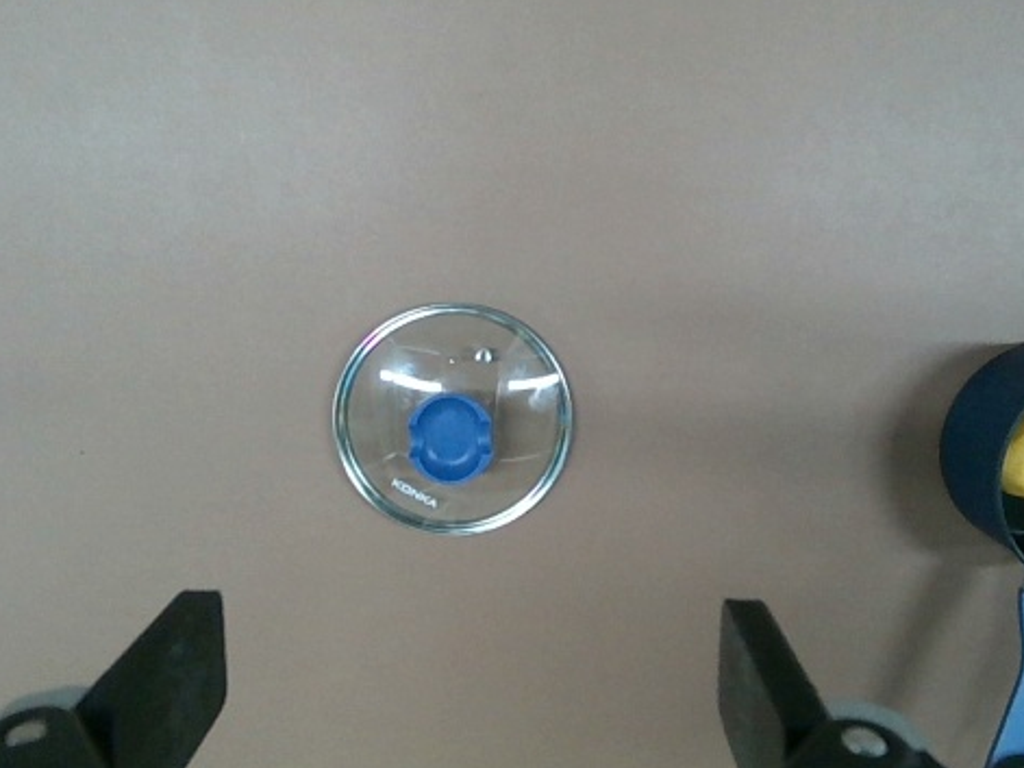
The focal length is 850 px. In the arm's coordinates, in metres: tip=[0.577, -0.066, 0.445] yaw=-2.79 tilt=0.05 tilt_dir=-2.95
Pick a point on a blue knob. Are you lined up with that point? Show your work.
Blue knob: at (448, 427)
Going straight down, the gripper lands at: (480, 356)
Error right in the image ~ -0.021 m
Error up in the image ~ -0.038 m
Image right, in the arm's axes = (cos(yaw), sin(yaw)) = (cos(-2.79), sin(-2.79)) = (-0.939, -0.344)
Image up, in the arm's axes = (-sin(yaw), cos(yaw)) = (0.344, -0.939)
Move = error right * image right + error up * image up = -0.021 * (-0.939, -0.344) + (-0.038) * (0.344, -0.939) = (0.007, 0.043) m
New position = tip + move = (0.577, -0.066) + (0.007, 0.043) = (0.584, -0.023) m
Length of the move = sqrt(0.007**2 + 0.043**2) = 0.044 m
Lined up (within 0.02 m)? 0.044 >= 0.02, so no
